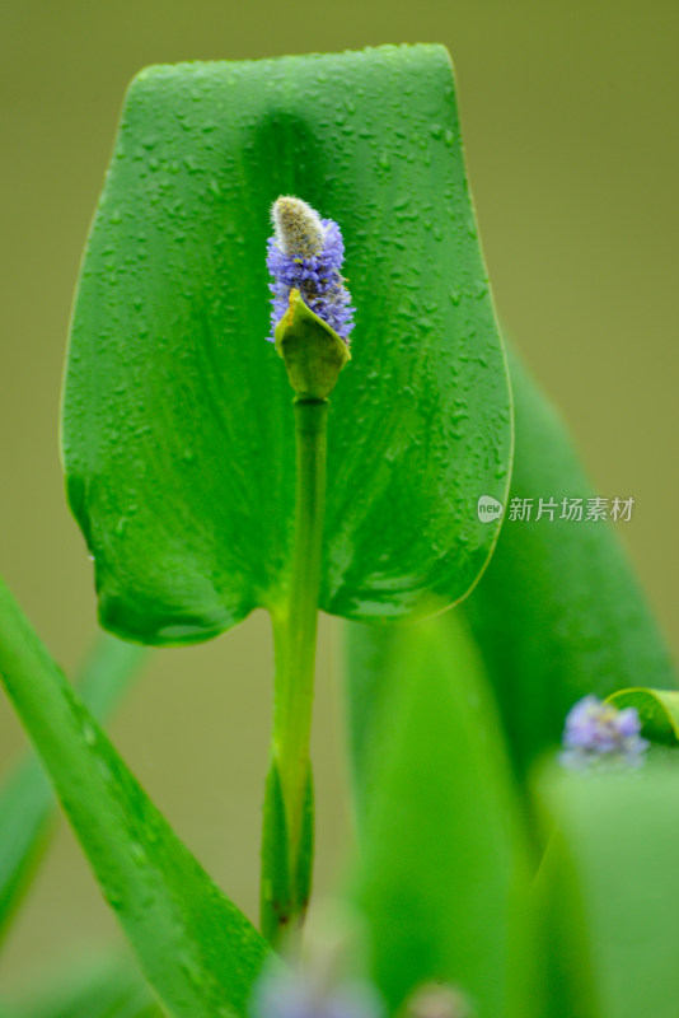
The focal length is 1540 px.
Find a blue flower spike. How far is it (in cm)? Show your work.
Pixel: (308, 298)
Edge pixels: (298, 199), (318, 397)
Apparent size = √((318 − 298)² + (397 − 199)²) = 199 px
True size ≈ 4.6 cm
Distance from the camera = focal length × true size / apparent size = 1540 × 4.6 / 199 = 35.6 cm
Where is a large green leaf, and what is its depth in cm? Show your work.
Pixel: (230, 387)
Edge pixels: (235, 621), (312, 56)
Apparent size = √((312 − 235)² + (621 − 56)²) = 570 px
True size ≈ 15.6 cm
Distance from the camera = focal length × true size / apparent size = 1540 × 15.6 / 570 = 42.1 cm
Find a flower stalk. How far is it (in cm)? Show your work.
Pixel: (303, 591)
Edge pixels: (288, 942), (313, 214)
Apparent size = √((313 − 288)² + (942 − 214)²) = 728 px
True size ≈ 17.2 cm
Distance from the camera = focal length × true size / apparent size = 1540 × 17.2 / 728 = 36.4 cm
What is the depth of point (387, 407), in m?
0.421
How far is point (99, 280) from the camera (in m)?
0.418
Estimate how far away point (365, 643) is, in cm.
49.7
